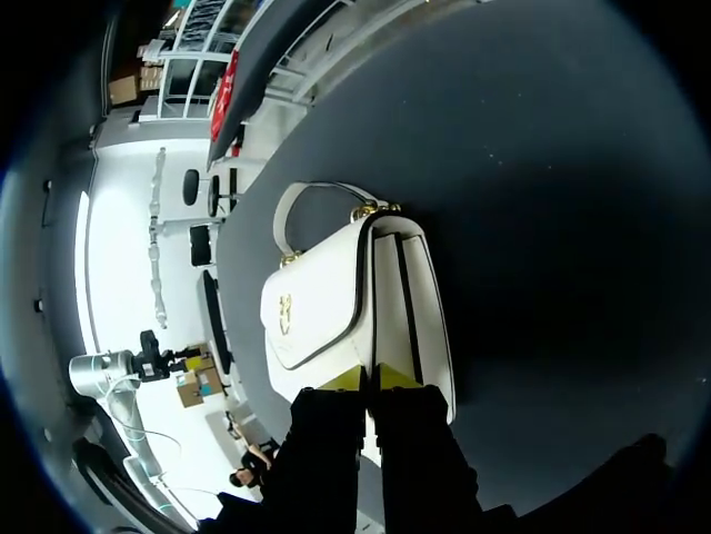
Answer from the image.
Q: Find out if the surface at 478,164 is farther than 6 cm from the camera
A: yep
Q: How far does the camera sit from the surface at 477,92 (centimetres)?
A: 10.8
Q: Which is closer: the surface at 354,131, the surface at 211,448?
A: surface at 354,131
